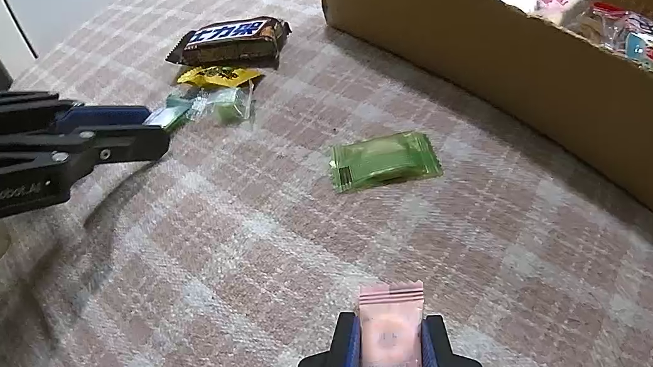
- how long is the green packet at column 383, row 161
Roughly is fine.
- 47 mm
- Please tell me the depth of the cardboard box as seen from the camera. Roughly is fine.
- 151 mm
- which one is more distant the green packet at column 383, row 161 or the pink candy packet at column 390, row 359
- The green packet
